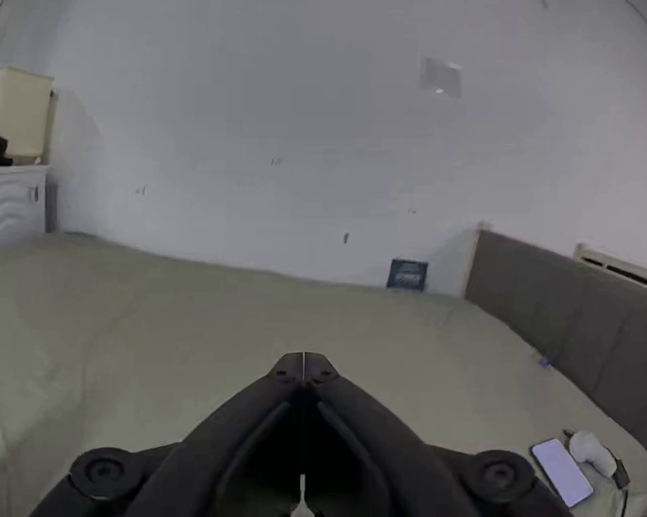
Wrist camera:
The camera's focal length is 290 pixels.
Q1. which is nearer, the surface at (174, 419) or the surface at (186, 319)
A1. the surface at (174, 419)

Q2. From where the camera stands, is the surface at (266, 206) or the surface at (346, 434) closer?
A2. the surface at (346, 434)

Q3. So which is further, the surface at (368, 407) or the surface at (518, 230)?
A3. the surface at (518, 230)

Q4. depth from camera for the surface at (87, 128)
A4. 1046 mm

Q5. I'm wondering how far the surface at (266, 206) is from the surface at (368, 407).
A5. 1172 mm

